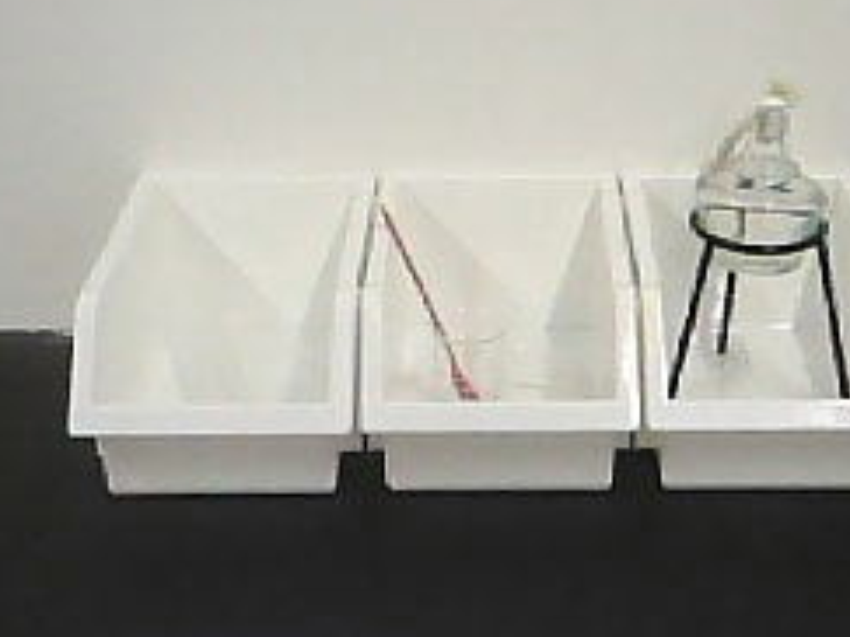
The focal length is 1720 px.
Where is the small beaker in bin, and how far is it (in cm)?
(459, 358), 106.1 cm
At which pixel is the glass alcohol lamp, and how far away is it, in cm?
(757, 208), 104.1 cm
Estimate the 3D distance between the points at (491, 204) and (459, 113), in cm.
6.3
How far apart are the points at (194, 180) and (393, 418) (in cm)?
26.3
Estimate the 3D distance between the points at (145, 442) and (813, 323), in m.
0.451
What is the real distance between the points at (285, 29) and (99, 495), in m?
0.315
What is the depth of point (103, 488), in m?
0.969
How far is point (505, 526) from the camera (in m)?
0.961
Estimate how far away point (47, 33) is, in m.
1.079
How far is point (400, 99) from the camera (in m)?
1.102
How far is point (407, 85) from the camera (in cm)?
110.0
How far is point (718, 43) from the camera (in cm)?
109.0
